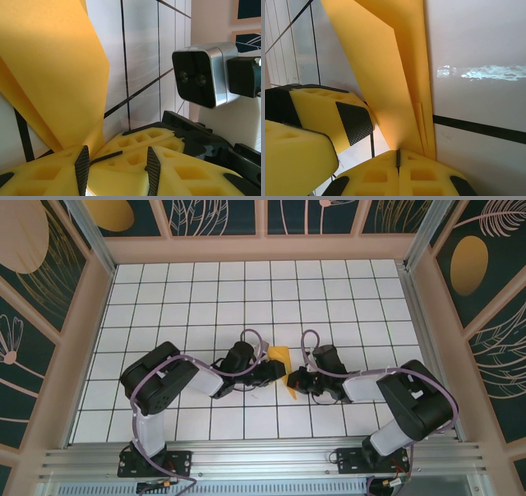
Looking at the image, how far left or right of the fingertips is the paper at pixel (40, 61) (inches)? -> About 1.2 in left.
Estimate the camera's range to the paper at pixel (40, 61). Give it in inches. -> The paper at pixel (40, 61) sits about 2.7 in away.
